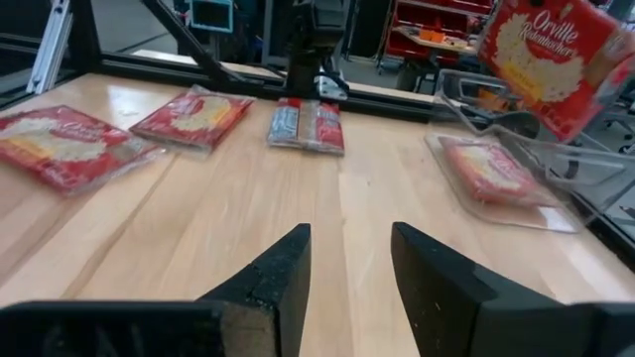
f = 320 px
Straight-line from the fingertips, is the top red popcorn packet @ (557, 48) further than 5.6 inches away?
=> Yes.
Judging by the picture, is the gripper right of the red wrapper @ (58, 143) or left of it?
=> right
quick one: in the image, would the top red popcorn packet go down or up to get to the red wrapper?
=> down
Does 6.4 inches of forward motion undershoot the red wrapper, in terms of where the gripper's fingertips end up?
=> Yes.
